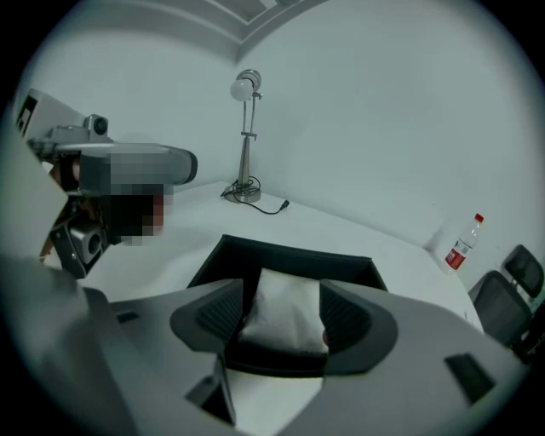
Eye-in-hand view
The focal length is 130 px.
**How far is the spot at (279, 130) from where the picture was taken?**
0.485 m

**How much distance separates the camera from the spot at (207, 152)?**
0.572 m

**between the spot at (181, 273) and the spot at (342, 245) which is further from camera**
the spot at (342, 245)

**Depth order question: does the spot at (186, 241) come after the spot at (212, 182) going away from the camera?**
no

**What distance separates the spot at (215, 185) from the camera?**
0.622 m

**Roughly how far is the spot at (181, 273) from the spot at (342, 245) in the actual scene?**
0.383 m

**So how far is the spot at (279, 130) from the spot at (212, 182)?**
0.445 m

